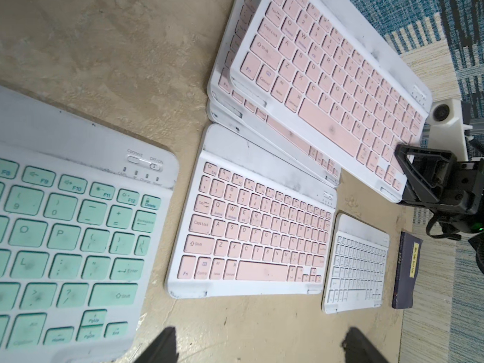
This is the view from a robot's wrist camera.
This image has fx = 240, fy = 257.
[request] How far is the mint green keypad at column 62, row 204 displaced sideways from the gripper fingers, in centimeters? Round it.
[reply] The left-right offset of the mint green keypad at column 62, row 204 with respect to the end effector is 13 centimeters left.
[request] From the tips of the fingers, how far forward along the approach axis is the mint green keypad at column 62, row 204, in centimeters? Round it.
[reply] Measured along the approach axis, the fingertips are short of the mint green keypad at column 62, row 204 by 6 centimeters.
